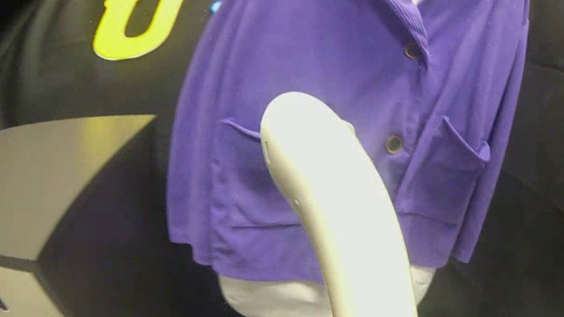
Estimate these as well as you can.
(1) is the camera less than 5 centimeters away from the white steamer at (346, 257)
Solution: no
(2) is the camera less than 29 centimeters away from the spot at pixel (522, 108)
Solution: no
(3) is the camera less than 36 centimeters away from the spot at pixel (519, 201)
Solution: no
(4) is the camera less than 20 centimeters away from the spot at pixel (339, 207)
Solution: yes
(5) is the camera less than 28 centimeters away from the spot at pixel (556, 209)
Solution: no
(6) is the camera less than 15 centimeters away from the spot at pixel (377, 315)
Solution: yes
